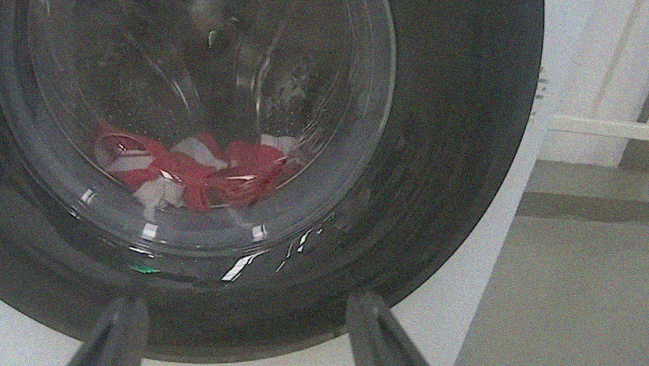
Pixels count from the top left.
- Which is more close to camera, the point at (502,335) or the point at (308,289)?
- Closer: the point at (308,289)
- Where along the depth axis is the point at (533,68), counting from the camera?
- Roughly 398 mm.
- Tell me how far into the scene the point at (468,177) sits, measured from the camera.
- 430 mm from the camera.
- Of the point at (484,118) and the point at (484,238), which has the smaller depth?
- The point at (484,118) is closer.
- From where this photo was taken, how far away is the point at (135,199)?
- I'd estimate 512 mm.
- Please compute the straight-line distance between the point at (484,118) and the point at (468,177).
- I'd say 48 mm.
